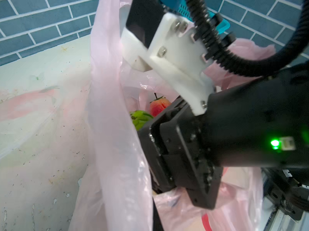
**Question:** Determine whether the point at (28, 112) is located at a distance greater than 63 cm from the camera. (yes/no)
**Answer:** No

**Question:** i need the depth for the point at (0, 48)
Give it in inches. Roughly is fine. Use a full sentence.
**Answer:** Measured from the camera, the point at (0, 48) is 15 in away.

